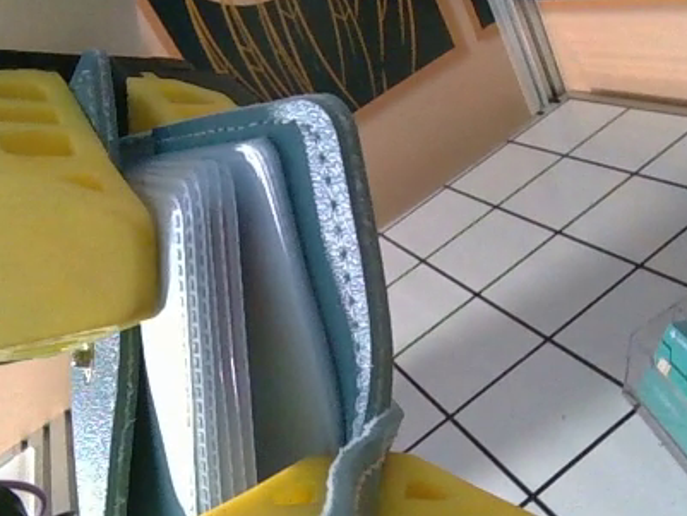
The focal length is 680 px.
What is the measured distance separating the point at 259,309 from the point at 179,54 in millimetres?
702

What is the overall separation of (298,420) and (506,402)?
0.436 metres

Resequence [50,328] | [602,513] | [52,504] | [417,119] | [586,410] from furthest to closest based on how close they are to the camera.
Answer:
1. [417,119]
2. [52,504]
3. [586,410]
4. [602,513]
5. [50,328]

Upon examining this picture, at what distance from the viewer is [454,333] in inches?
23.34

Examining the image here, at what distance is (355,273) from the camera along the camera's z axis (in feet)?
0.289

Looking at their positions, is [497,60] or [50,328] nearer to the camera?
[50,328]

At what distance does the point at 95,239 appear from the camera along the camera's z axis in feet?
0.307

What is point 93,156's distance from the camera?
105 millimetres

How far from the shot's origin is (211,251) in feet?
0.308

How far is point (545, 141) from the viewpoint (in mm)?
785

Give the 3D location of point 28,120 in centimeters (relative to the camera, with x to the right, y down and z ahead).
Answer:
(-5.3, -2.3, 11.3)

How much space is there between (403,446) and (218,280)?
17.70 inches

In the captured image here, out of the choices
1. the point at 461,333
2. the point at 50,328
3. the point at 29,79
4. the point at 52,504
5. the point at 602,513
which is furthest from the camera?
the point at 52,504

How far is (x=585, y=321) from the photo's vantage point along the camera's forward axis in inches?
20.89

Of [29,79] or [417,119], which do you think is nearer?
[29,79]

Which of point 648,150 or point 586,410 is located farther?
point 648,150

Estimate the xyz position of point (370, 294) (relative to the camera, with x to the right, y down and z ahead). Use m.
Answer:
(0.004, 0.005, 0.088)

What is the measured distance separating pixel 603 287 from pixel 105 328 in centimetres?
51.7

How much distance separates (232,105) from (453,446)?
0.401 metres

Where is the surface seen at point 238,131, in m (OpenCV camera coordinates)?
(-0.015, -0.019, 0.100)

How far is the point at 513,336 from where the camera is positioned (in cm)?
55.5

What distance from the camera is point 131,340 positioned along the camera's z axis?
0.116 metres

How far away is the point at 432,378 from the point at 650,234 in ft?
0.732
